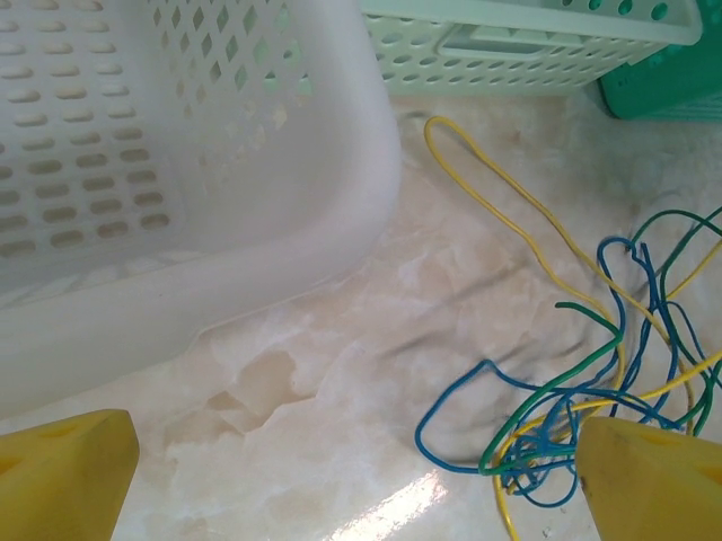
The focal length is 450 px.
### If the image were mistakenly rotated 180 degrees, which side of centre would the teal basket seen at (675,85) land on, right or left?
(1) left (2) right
1

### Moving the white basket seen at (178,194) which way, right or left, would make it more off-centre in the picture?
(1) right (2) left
2

